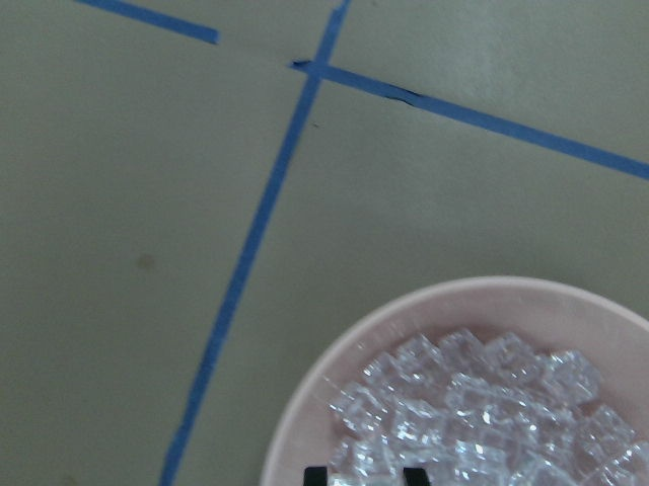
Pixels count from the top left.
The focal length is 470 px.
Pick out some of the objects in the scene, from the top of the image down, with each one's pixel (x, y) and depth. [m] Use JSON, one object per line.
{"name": "blue tape", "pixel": [429, 103], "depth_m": 0.307}
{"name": "pink bowl", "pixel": [549, 315], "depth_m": 0.218}
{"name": "blue tape", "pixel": [223, 320], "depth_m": 0.291}

